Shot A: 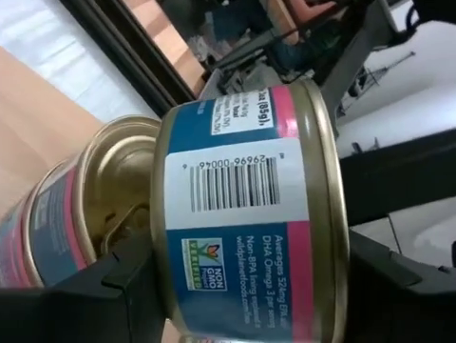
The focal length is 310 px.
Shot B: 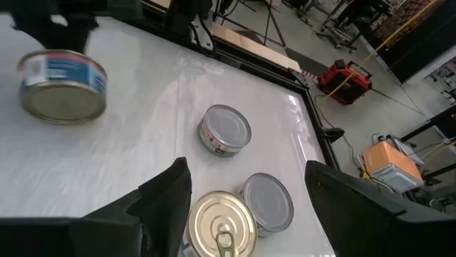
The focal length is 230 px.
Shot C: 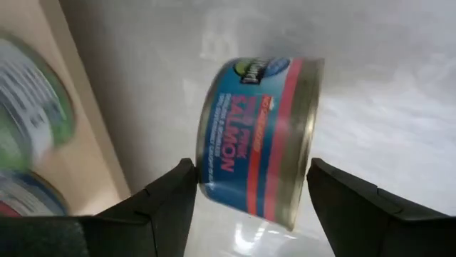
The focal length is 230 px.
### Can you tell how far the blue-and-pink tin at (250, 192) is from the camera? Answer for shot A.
74 millimetres

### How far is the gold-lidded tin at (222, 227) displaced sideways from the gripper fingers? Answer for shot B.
20 millimetres to the left

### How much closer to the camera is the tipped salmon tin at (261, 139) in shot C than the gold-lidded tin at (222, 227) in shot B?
172 millimetres

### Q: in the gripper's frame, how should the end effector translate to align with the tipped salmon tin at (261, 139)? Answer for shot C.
1 millimetre to the right / 23 millimetres up

